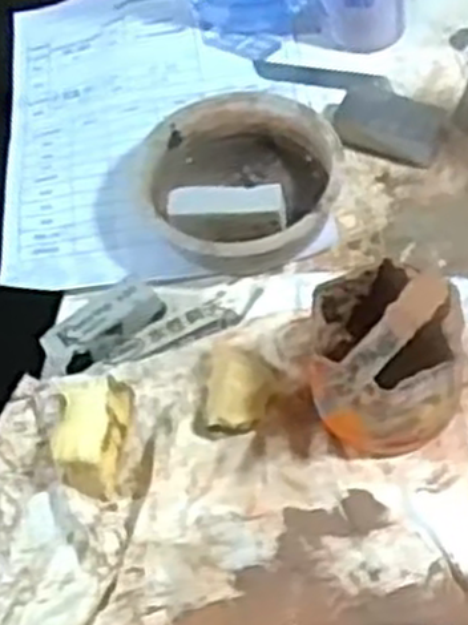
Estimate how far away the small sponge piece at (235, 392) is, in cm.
55.7
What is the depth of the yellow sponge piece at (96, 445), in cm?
54.5
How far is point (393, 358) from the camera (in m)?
0.504
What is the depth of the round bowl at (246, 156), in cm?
64.6
